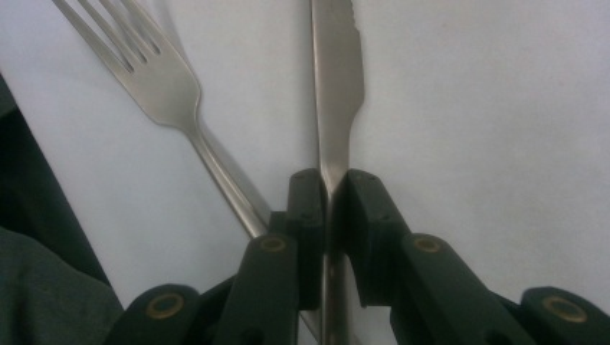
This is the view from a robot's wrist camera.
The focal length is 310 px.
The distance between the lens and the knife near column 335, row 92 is 9.7 cm.
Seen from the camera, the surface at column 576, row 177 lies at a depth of 11.1 cm.
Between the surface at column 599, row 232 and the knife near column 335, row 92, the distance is 10.6 cm.
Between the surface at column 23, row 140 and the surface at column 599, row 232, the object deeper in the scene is the surface at column 23, row 140.
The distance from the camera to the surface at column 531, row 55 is 11.3 cm.
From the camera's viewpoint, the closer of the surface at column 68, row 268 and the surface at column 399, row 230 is the surface at column 399, row 230.
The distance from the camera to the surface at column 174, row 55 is 11.5 cm.
